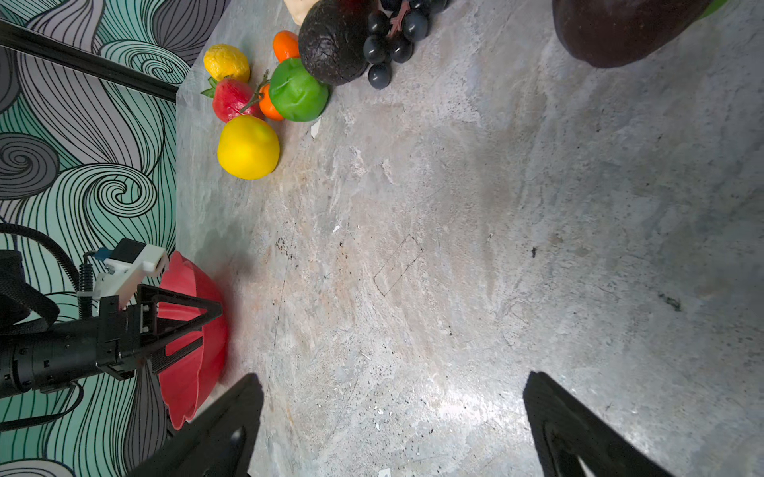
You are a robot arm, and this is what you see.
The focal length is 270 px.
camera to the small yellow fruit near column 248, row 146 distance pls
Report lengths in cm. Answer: Close to 30.4 centimetres.
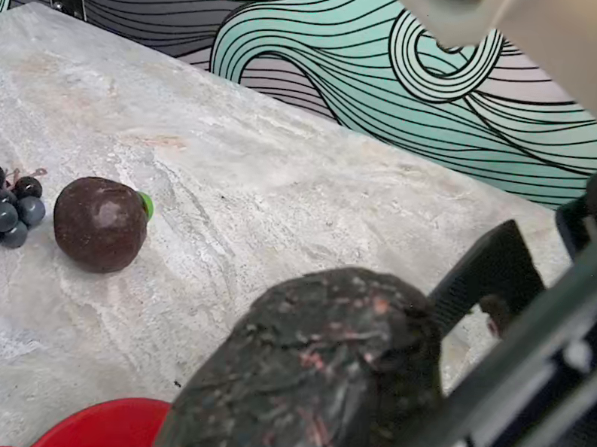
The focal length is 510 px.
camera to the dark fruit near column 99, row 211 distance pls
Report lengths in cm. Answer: Close to 32.6 centimetres.
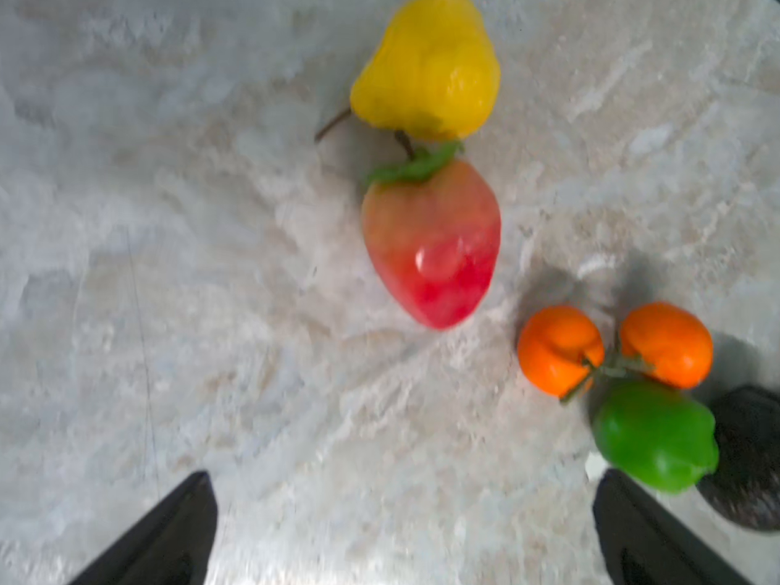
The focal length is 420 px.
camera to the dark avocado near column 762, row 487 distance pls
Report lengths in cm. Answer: Close to 20.9 centimetres.
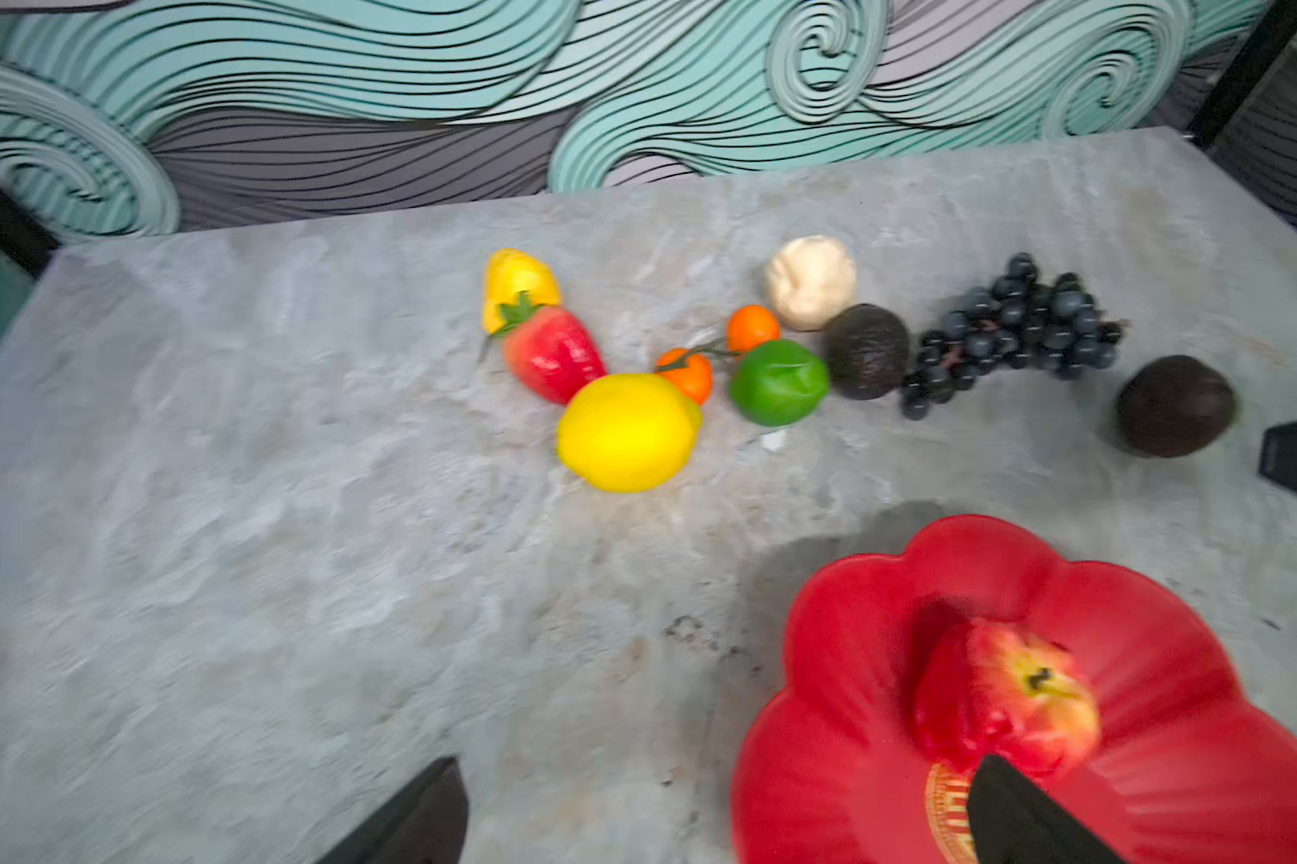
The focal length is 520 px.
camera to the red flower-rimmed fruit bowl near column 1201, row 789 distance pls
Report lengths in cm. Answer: Close to 24.3 centimetres.
